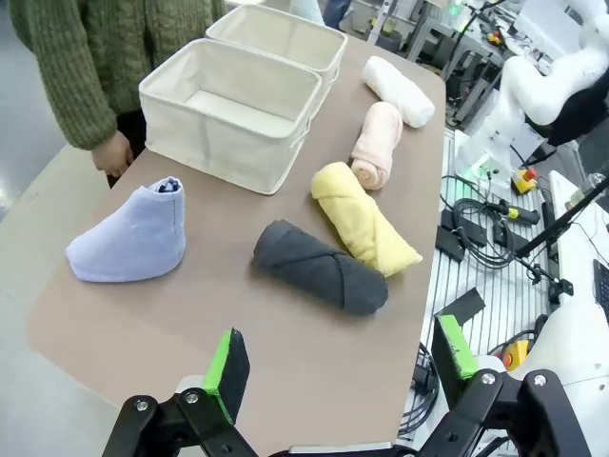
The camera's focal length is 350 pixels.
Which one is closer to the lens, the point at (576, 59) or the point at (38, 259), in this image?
point at (576, 59)
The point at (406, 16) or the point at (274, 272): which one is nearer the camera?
point at (274, 272)
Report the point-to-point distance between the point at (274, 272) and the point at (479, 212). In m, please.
0.73
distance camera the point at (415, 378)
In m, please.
0.62
